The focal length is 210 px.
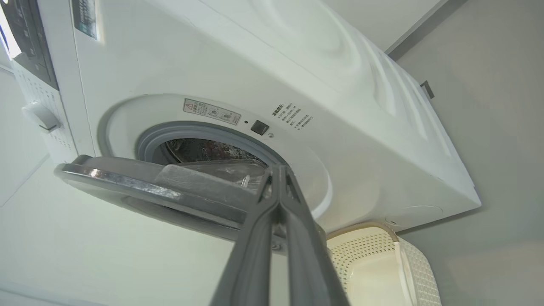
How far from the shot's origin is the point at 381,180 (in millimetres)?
328

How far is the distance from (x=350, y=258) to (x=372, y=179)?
0.320 metres

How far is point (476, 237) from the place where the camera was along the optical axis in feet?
1.213

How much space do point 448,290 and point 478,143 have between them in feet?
1.037

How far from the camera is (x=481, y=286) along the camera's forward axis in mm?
332

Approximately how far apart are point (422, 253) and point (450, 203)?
11.9 cm

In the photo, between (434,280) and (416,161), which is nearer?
(416,161)

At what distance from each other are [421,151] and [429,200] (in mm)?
100

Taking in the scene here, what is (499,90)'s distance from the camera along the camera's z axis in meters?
0.438

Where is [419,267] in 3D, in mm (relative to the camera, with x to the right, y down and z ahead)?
(267, 177, 366)

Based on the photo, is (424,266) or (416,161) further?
(424,266)

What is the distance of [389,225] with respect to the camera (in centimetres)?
45.7

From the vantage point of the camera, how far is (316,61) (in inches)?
10.53

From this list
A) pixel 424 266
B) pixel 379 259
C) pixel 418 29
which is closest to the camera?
pixel 424 266

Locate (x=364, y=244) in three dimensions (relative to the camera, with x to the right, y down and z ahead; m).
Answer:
(0.221, 0.179, 0.490)

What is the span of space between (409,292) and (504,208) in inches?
9.41

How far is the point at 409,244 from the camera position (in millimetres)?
388

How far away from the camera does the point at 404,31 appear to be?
2.160 feet

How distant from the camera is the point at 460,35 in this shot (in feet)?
1.957

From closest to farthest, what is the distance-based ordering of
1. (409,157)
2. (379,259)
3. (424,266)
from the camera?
1. (409,157)
2. (424,266)
3. (379,259)

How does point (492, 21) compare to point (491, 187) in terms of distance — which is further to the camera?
point (492, 21)

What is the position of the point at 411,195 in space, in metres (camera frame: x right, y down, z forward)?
(0.240, 0.046, 0.354)

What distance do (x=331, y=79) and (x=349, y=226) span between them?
34.4 cm
